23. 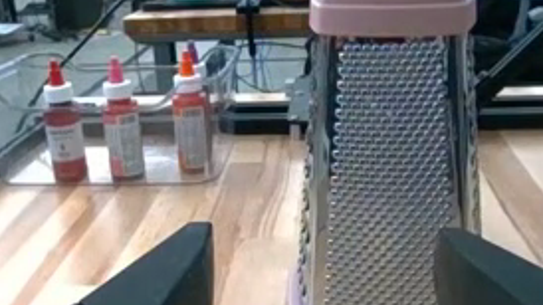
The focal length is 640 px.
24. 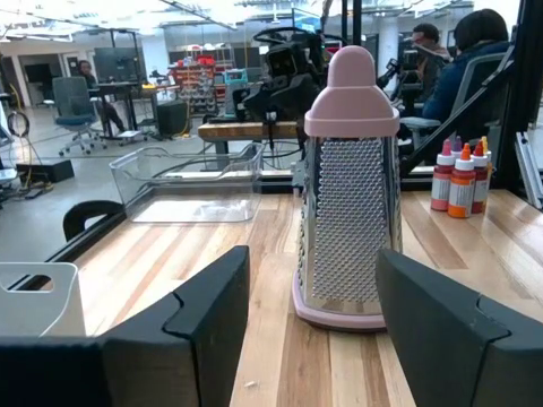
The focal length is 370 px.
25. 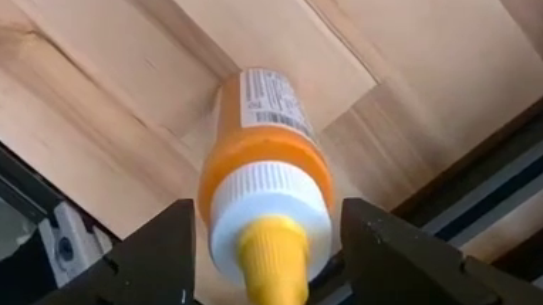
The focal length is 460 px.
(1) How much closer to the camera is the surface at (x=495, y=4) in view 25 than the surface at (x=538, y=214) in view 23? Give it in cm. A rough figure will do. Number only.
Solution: 36
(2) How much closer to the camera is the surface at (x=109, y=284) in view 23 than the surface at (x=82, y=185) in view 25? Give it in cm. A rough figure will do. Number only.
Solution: 11
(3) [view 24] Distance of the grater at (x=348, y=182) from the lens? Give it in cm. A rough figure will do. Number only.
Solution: 32
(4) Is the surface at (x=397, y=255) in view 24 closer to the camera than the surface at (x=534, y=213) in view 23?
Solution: Yes.
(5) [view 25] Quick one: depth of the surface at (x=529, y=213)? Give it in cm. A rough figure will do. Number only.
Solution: 21
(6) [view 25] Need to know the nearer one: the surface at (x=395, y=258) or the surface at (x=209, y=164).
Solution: surface at (x=395, y=258)
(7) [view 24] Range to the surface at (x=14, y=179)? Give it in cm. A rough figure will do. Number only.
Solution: 350
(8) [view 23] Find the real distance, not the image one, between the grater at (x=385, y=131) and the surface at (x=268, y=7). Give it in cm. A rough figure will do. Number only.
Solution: 168
